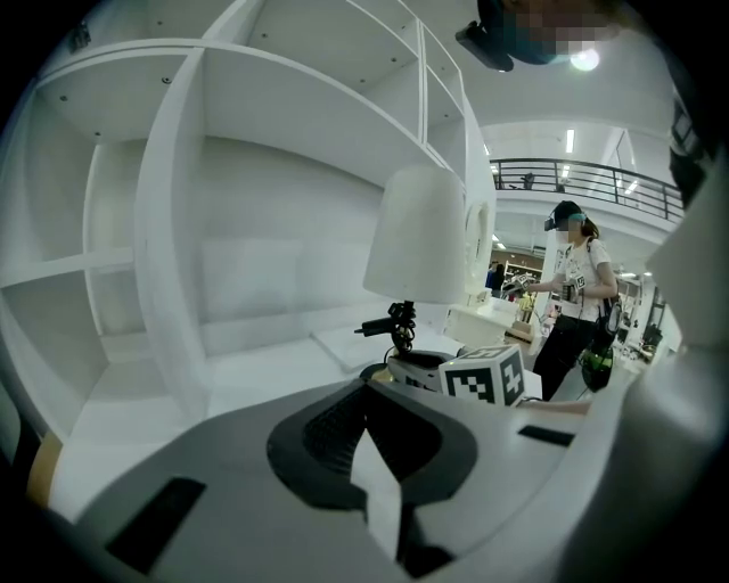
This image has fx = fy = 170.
The spot at pixel (299, 383) is how far from the pale side counter at pixel (490, 325)? Use centimeters.
=> Approximately 108.0 cm.
The spot at pixel (469, 197) is how far from the spot at pixel (328, 392)? Use centimeters.
=> Approximately 151.2 cm.
The spot at pixel (459, 208) is how far from the spot at pixel (416, 261)? Use centimeters.
=> Approximately 9.9 cm.
The spot at pixel (474, 310) is how far from the spot at pixel (351, 142)? Use centimeters.
=> Approximately 116.0 cm.
Can you tell how far the pale side counter at pixel (490, 325) is from the camera? Use centimeters.
=> Approximately 90.3 cm.
